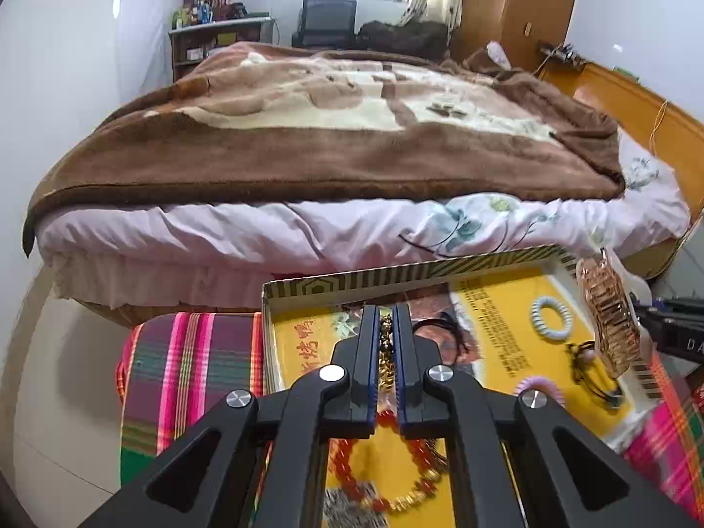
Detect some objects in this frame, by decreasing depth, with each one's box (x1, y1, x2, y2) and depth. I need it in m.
- brown blanket: [23, 43, 624, 253]; 0.577 m
- black hair tie: [412, 311, 469, 367]; 0.257 m
- pink hair tie: [514, 376, 565, 407]; 0.211 m
- black hair tie: [566, 341, 624, 410]; 0.194 m

